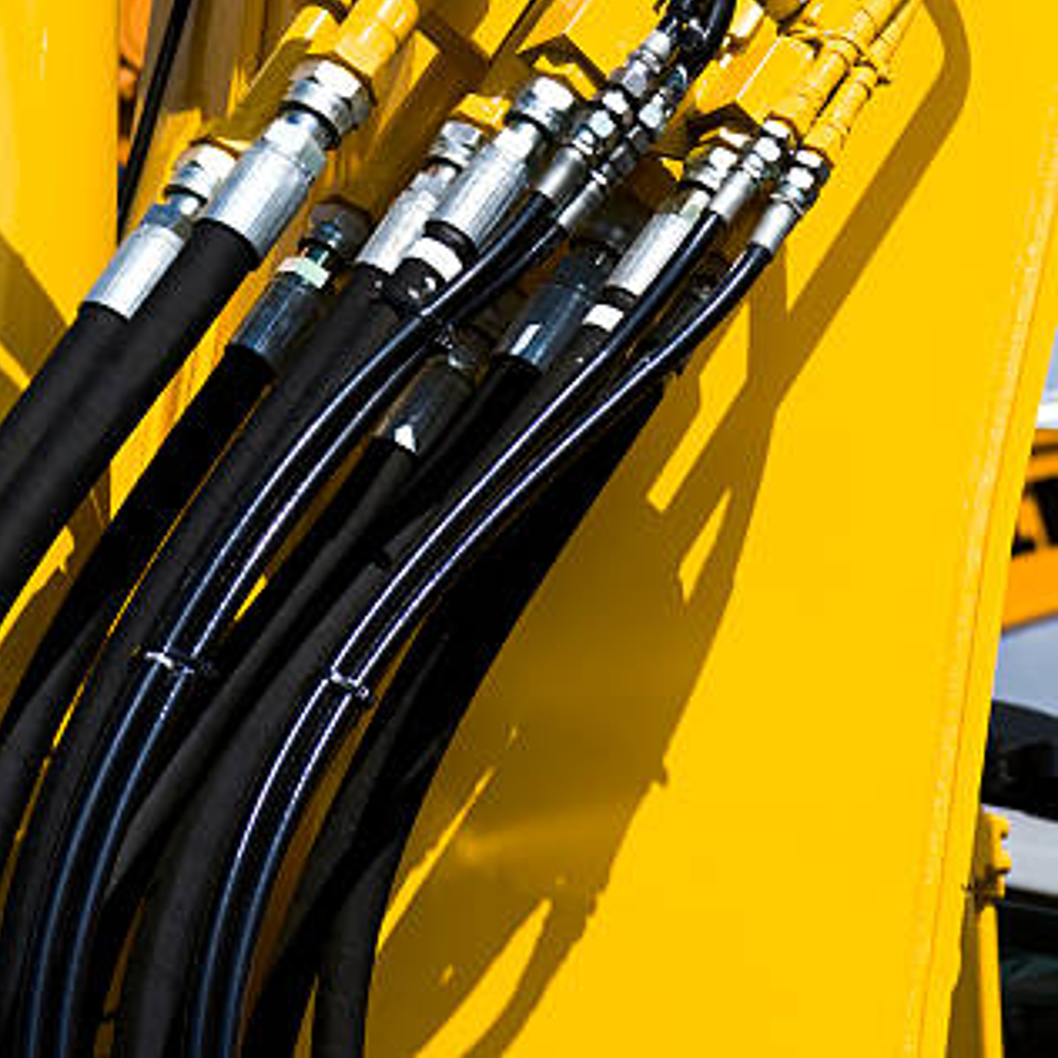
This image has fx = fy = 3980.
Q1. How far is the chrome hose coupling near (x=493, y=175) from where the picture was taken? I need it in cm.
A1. 214 centimeters.

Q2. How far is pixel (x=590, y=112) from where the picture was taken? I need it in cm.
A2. 216 centimeters.

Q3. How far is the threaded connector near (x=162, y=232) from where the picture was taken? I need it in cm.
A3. 213 centimeters.

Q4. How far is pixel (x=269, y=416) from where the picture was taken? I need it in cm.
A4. 210 centimeters.

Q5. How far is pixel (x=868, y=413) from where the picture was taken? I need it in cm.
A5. 225 centimeters.

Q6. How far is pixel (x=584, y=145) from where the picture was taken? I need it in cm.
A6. 215 centimeters.

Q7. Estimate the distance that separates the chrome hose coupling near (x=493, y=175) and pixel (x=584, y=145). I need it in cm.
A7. 5 centimeters.

